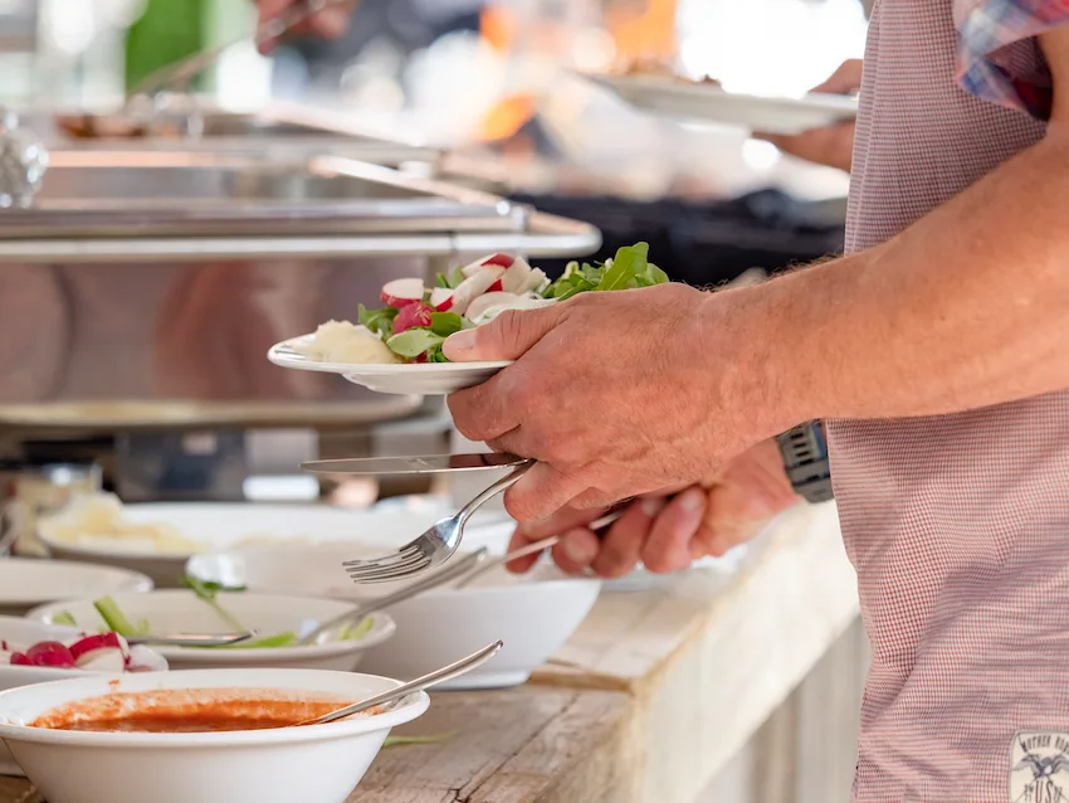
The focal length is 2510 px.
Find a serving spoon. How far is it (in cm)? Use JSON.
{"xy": [410, 686], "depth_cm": 125.9}
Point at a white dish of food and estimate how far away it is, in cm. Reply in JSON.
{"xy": [211, 529], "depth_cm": 179.1}
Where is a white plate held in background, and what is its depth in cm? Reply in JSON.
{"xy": [727, 103], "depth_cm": 179.7}
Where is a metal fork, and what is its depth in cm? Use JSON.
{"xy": [430, 541], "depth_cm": 130.9}
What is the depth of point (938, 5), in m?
1.22
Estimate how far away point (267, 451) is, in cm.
213.3
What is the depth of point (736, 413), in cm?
124.6
